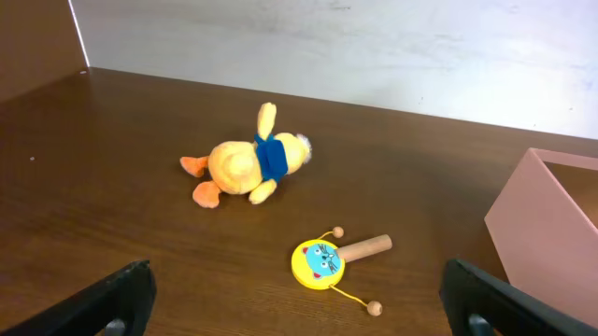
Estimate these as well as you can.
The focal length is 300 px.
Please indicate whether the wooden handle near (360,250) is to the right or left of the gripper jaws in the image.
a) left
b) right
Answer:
b) right
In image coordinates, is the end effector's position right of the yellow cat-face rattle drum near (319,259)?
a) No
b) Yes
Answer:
a) No
